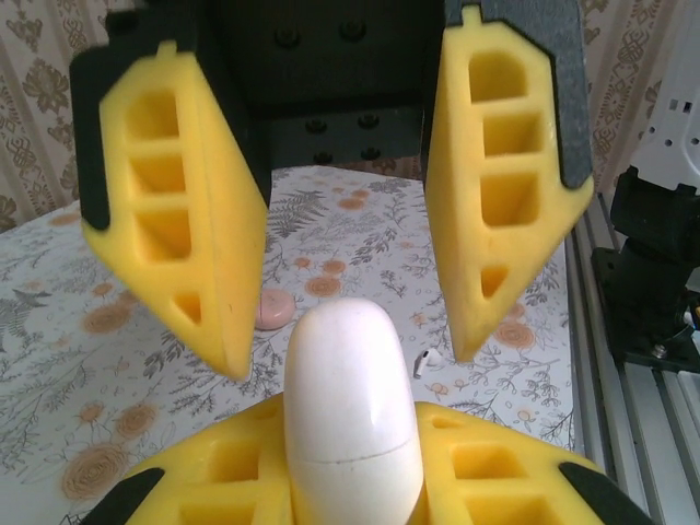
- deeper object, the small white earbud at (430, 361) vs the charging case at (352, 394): The small white earbud.
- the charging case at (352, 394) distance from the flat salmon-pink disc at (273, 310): 35.9 cm.
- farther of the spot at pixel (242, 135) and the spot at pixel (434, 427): The spot at pixel (242, 135).
